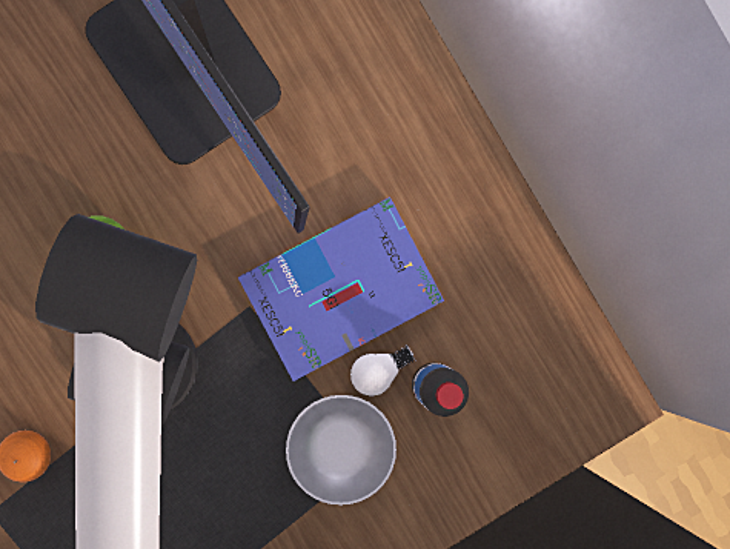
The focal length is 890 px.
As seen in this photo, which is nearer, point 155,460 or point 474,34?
point 155,460

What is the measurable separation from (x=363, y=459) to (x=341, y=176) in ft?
1.19

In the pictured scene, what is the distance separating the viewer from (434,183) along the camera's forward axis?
3.785 ft

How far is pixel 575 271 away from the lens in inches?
46.00

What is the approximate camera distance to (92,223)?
742 millimetres

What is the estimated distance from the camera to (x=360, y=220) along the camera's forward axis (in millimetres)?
1114

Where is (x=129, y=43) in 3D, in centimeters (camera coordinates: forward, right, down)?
(111.3, -29.4, -28.8)

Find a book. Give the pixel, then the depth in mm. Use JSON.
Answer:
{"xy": [341, 289], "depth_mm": 1111}

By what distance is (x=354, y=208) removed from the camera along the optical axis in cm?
114.5

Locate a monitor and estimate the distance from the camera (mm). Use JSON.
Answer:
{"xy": [168, 79], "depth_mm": 1116}

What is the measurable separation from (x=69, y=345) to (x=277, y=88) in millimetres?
417

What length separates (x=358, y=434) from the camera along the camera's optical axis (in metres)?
1.14

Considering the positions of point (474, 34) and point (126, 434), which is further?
point (474, 34)

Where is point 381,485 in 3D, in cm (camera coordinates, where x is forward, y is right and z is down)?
(109.9, 2.1, 26.2)

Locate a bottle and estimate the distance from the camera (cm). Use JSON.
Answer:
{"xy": [440, 389], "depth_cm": 103.3}

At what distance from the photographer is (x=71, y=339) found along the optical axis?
111.2cm

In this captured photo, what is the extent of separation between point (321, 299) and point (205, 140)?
248 millimetres

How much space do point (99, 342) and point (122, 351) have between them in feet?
0.07

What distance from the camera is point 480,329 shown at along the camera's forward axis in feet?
3.80
